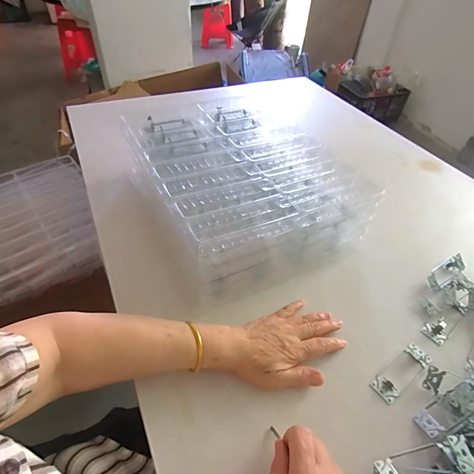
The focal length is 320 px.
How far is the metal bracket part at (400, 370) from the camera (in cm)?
45.5
